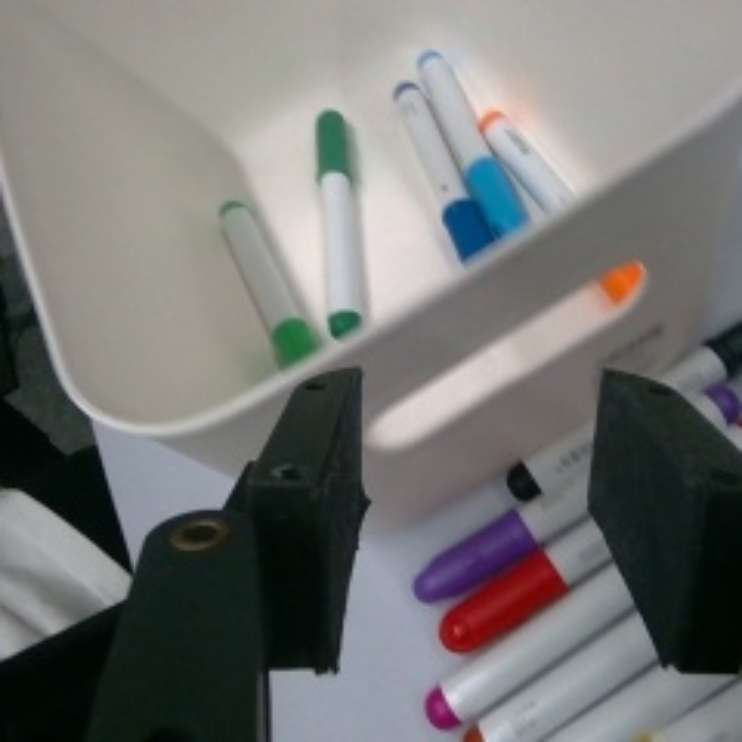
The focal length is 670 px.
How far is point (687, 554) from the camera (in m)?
0.071
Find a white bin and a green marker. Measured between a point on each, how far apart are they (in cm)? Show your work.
White bin: pixel (156, 100), depth ≈ 32.4 cm
Green marker: pixel (344, 255), depth ≈ 30.8 cm
Difference across the image ≈ 12.2 cm
Depth difference = 32.4 - 30.8 = 1.6 cm
Straight-line distance = sqrt(difference across the image^2 + depth difference^2) = sqrt(12.2^2 + 1.6^2) = 12.3 cm
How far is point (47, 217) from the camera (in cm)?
18.6
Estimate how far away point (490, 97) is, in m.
0.325
